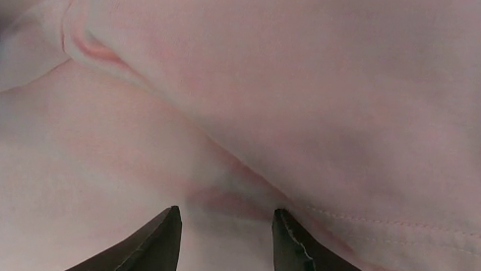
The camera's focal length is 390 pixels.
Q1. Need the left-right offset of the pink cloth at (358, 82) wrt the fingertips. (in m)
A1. right 0.04 m

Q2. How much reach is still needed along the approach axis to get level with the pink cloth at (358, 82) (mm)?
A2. about 20 mm

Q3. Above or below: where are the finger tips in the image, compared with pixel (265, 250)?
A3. above

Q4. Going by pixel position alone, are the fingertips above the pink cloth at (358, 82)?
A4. no

